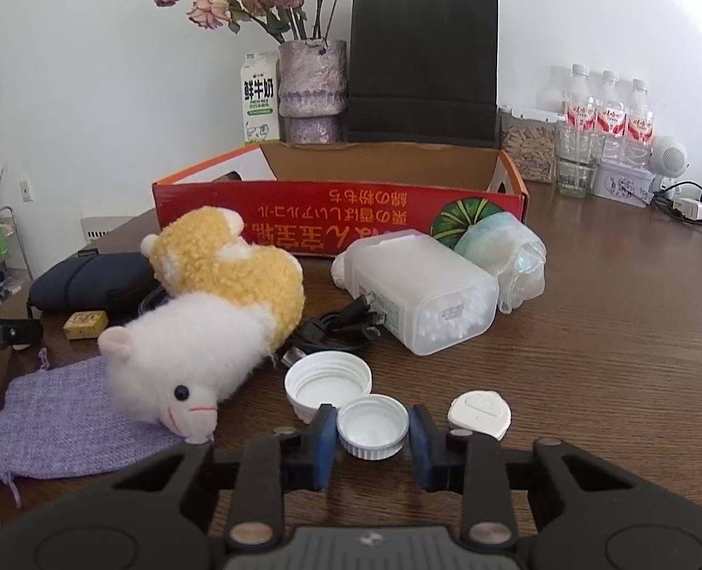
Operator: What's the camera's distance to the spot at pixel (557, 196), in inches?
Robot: Roughly 21.9 inches from the viewpoint.
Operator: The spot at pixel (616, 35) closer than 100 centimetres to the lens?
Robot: yes
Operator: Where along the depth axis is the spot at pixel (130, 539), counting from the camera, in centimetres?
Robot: Close to 4.7 centimetres.
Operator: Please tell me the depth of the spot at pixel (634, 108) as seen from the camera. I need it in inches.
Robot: Around 22.4 inches.
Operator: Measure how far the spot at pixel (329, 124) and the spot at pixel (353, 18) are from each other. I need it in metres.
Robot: ~0.211 metres
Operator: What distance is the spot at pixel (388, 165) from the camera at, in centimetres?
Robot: Looks like 51.2 centimetres.
